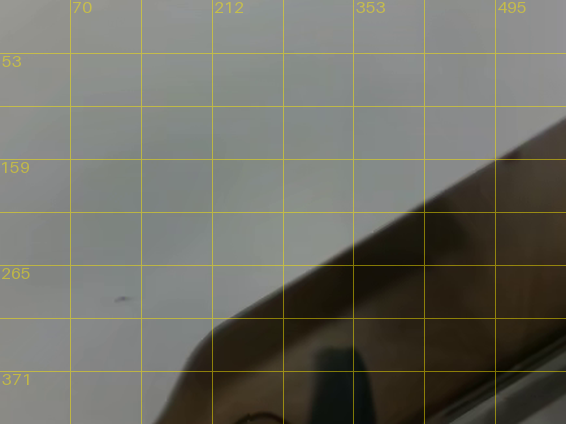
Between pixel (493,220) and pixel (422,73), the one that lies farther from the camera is pixel (493,220).
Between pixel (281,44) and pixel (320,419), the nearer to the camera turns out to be pixel (320,419).
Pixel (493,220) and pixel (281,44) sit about 30 cm from each other.
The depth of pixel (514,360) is 51 cm.
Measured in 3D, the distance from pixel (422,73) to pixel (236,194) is 8 cm.
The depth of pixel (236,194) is 26 cm.
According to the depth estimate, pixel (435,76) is 27 cm from the camera.
